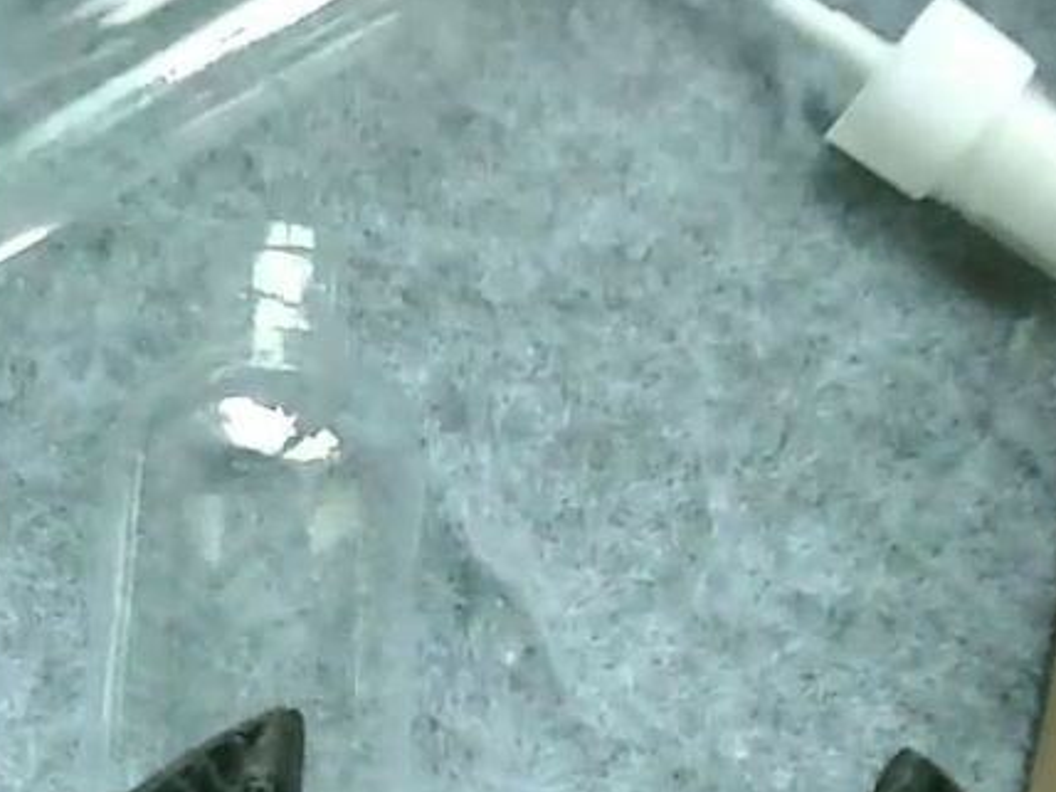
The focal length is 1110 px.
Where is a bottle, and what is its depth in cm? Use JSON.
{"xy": [260, 514], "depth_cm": 16.6}
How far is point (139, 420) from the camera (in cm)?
16.7
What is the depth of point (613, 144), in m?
0.17
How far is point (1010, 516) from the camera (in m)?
0.17
